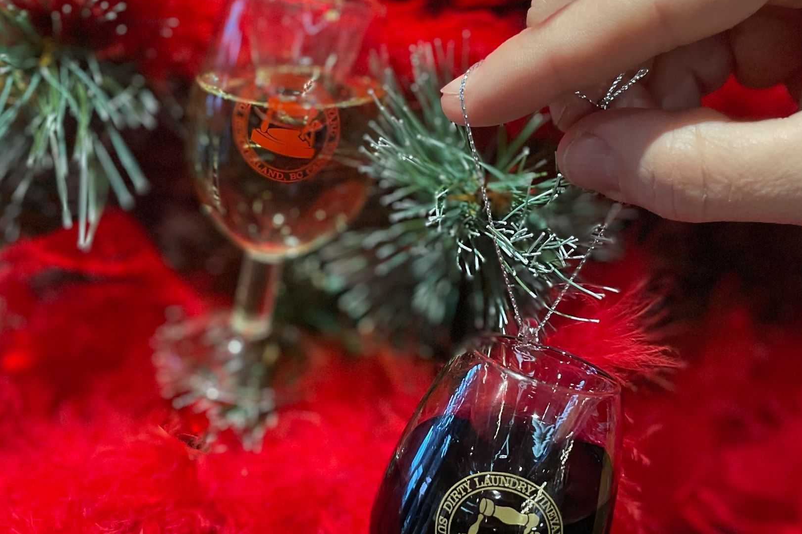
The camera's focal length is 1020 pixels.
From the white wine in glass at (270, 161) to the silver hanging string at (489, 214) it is 5 centimetres.
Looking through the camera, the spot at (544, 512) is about 17 centimetres away.
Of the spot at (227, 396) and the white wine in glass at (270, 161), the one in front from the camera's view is the white wine in glass at (270, 161).
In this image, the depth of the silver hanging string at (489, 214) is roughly 18 centimetres.
